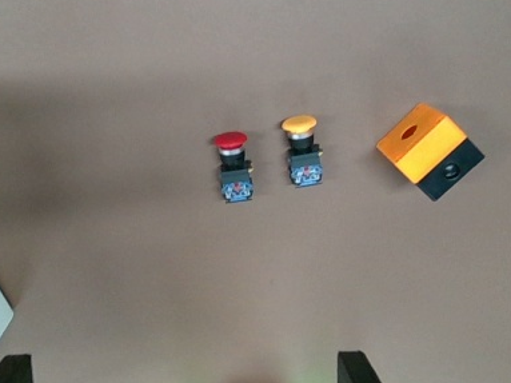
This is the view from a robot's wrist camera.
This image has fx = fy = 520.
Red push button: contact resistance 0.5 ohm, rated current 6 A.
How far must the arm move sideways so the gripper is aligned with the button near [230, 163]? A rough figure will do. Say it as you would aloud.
three centimetres right

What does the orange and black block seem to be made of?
It seems to be made of plastic.

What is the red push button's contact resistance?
The red push button's contact resistance is 0.5 ohm.

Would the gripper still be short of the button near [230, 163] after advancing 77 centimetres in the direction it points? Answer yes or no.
no

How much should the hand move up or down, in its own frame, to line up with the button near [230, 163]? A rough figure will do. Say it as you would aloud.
two centimetres up

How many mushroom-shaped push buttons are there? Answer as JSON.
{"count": 2}

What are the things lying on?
A plain greyish-beige surface

